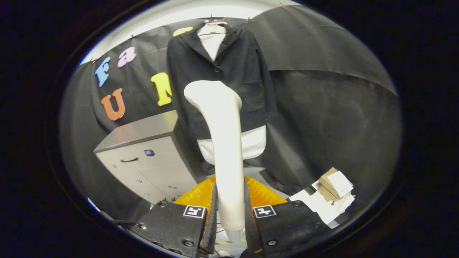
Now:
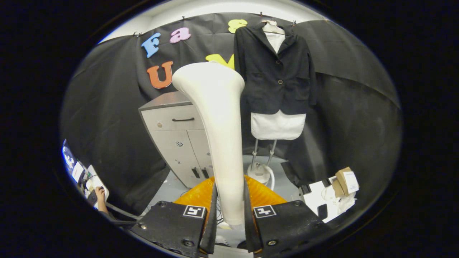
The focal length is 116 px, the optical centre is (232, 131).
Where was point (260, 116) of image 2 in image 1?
[208, 142]
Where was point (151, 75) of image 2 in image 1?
[106, 106]
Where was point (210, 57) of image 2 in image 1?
[155, 77]
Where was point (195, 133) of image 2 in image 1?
[146, 171]
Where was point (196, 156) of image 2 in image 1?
[159, 189]
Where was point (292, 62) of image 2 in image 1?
[235, 65]
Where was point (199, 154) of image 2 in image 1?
[162, 187]
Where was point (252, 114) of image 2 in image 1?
[199, 141]
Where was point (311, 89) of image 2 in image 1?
[267, 93]
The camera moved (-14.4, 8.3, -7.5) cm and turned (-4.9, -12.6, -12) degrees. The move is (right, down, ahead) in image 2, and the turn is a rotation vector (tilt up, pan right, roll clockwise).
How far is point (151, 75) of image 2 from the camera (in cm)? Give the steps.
Same point in image 1: (106, 106)
Lens distortion: too large to triangulate
Depth ≈ 74.4 cm
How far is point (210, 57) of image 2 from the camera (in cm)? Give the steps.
Same point in image 1: (155, 77)
Lens distortion: too large to triangulate
Depth ≈ 75.8 cm
